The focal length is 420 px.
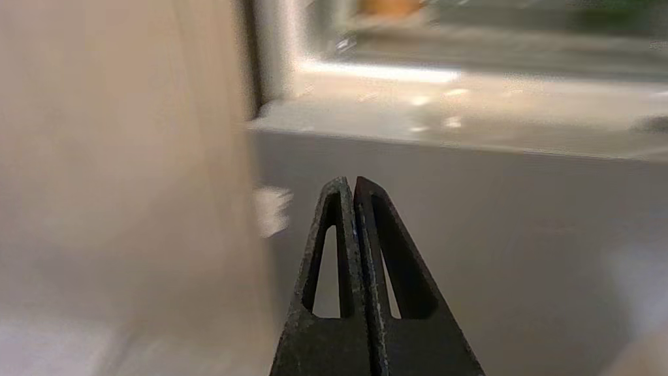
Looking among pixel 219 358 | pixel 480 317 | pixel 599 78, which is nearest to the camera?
pixel 599 78

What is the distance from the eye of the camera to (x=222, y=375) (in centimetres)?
107.3

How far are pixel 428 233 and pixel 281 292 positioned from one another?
11.80 inches

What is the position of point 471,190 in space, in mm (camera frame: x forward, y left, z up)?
(529, -168, -3)

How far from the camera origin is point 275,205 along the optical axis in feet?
1.953

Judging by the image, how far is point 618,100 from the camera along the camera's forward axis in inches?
19.65

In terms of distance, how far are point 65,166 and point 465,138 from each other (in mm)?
676

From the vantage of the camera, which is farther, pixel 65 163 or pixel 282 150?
pixel 65 163

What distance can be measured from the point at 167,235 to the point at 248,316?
0.298 m

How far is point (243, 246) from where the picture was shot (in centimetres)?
81.4

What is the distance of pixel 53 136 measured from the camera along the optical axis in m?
0.689

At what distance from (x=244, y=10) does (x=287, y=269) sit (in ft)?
1.291

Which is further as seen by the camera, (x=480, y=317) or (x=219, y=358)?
(x=219, y=358)

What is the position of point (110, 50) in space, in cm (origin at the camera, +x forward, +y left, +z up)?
(56.5, 30.5, 18.7)

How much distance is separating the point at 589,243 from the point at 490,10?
0.325 meters

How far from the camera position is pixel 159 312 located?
3.483ft

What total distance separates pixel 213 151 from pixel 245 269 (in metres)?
0.307

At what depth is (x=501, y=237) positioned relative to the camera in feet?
1.891

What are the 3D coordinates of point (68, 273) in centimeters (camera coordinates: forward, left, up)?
(99.3, 64.7, -20.7)

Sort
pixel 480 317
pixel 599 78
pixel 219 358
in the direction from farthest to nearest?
pixel 219 358
pixel 480 317
pixel 599 78

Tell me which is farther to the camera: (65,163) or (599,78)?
(65,163)

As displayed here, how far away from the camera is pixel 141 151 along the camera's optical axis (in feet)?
2.246

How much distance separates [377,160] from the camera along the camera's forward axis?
0.517 meters
